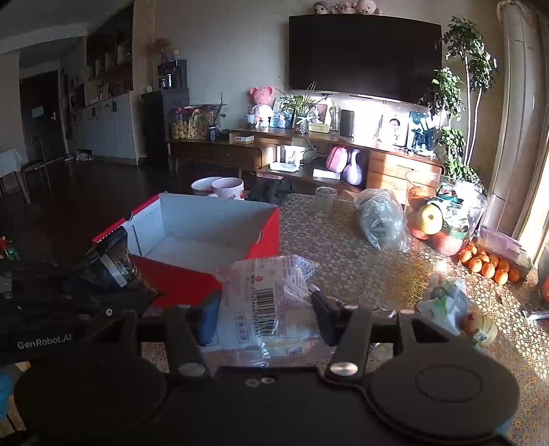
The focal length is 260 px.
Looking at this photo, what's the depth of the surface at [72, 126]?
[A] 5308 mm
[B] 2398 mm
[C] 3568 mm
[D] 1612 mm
[C]
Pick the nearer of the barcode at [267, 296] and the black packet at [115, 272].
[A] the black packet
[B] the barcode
[B]
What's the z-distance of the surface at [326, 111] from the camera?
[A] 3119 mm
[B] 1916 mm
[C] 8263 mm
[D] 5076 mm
[B]
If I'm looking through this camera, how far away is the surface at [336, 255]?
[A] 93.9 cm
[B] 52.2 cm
[B]
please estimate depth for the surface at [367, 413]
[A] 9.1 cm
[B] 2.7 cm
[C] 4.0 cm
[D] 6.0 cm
[C]
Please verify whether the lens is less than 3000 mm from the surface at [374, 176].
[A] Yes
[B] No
[A]
